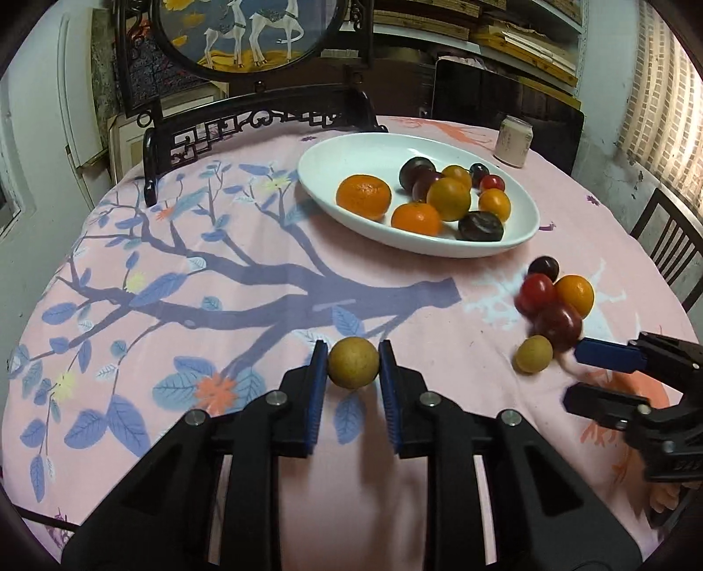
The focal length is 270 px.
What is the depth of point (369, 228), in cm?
17.8
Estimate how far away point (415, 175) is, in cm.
24.3
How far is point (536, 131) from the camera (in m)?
1.342
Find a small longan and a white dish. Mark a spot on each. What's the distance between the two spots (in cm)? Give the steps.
Small longan: at (353, 362), depth ~ 10.7 cm
White dish: at (325, 164), depth ~ 28.1 cm
Difference in the image plane ~ 16.3 cm
Depth difference = 28.1 - 10.7 = 17.4 cm
Distance = sqrt(difference in the image plane**2 + depth difference**2) = sqrt(16.3**2 + 17.4**2) = 23.8 cm
